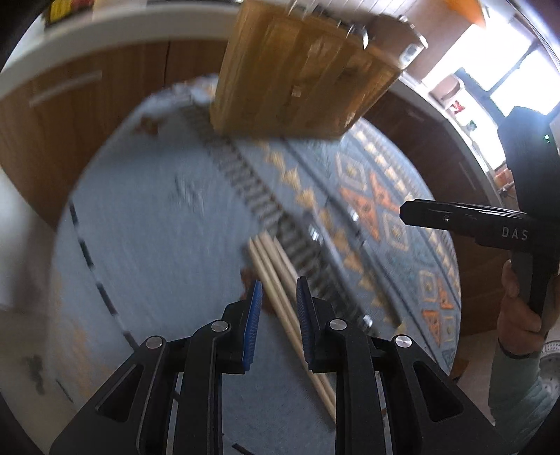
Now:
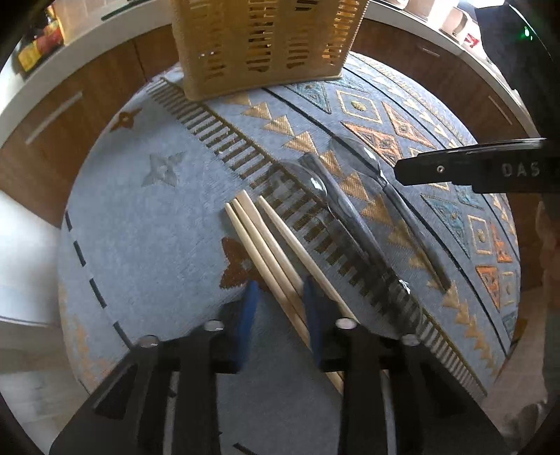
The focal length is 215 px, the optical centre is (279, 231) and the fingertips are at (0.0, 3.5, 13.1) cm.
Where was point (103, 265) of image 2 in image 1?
[117, 271]
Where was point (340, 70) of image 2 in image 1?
[343, 134]
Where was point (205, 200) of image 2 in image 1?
[228, 232]
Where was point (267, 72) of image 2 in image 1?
[289, 125]
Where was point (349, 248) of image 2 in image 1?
[333, 288]
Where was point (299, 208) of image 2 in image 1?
[300, 253]
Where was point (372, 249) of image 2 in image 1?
[348, 290]
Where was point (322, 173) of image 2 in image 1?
[319, 226]
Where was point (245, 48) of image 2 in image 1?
[281, 100]
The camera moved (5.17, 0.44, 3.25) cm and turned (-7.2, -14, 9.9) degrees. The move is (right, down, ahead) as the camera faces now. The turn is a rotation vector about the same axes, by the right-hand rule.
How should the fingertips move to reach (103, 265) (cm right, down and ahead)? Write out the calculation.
Same point in image 1: (117, 271)
Lens distortion: too large to triangulate
Depth ≈ 12.1 cm
Right of the camera ≈ -13.3 cm
Down from the camera ≈ 2.5 cm
From the fingertips = (right, down, depth) - fingertips = (-13.3, 2.5, 12.1) - (0.0, 3.5, 13.1) = (-13.3, -1.0, -1.0) cm
Would the fingertips close on that exact spot? no
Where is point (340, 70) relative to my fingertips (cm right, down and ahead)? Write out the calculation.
Same point in image 1: (343, 134)
Lens distortion: too large to triangulate
Depth ≈ 19.7 cm
Right of the camera ≈ 7.3 cm
Down from the camera ≈ -19.4 cm
From the fingertips = (right, down, depth) - fingertips = (7.3, -19.4, 19.7) - (0.0, 3.5, 13.1) = (7.3, -22.9, 6.6) cm
Would the fingertips close on that exact spot? no
